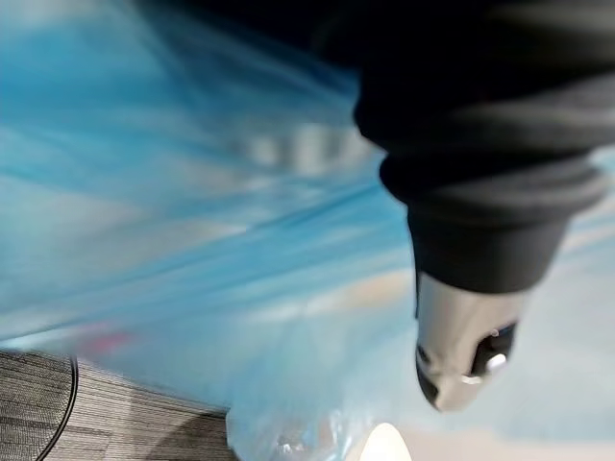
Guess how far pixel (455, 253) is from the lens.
0.073m
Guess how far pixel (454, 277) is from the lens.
0.076m
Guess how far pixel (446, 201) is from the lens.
0.067m
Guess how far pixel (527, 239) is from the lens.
0.066m
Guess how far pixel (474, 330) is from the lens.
0.083m
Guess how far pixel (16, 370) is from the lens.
0.525m
